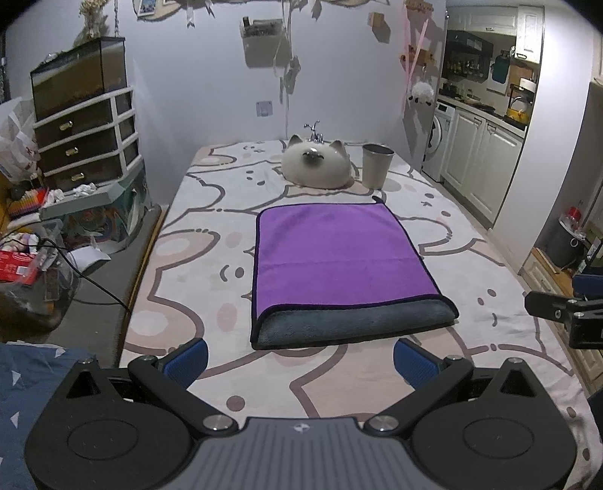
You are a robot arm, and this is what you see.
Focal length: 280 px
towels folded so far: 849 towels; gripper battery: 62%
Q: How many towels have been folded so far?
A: 849 towels
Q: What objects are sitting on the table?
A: A folded-edge towel, a cat-shaped item and a cup
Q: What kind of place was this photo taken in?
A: A room in a home, beside a kitchen
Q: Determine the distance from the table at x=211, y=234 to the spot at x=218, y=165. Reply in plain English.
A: roughly 0.36 m
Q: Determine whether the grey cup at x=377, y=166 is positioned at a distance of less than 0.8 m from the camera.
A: yes
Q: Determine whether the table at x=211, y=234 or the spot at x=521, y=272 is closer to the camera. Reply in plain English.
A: The nearer one is the table at x=211, y=234.
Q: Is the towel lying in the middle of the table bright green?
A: No, the towel is purple.
